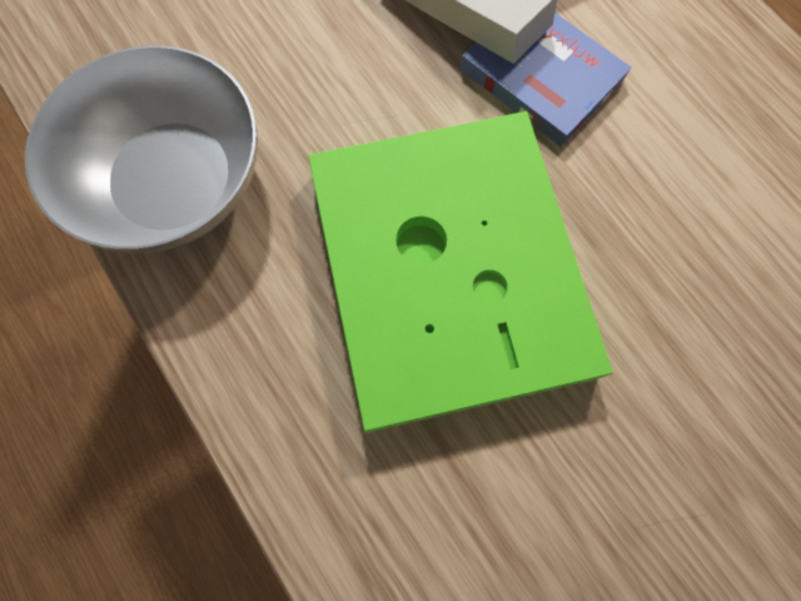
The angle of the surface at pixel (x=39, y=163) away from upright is 13 deg.
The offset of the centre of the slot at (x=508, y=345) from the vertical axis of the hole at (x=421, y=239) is 9.2 cm.
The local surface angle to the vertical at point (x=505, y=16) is 81 deg.
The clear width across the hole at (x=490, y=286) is 2.3 cm.
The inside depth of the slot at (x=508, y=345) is 0.6 cm.
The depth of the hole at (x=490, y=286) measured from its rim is 0.7 cm.
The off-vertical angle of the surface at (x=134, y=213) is 89 deg.
